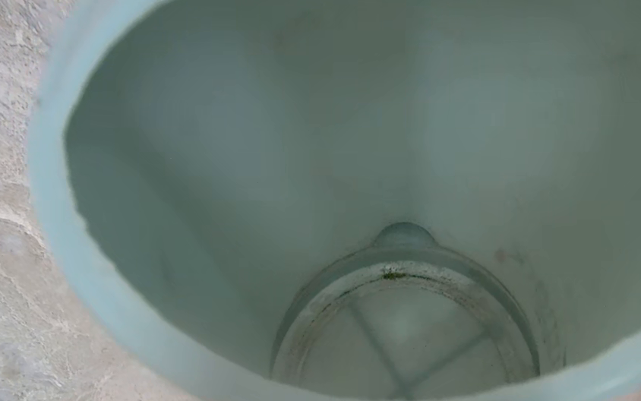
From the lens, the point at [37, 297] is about 32.6 cm away.
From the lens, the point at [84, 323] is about 34.3 cm away.
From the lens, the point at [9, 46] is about 29.4 cm away.
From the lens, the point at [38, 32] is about 29.9 cm away.
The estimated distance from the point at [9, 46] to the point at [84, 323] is 14.9 cm.
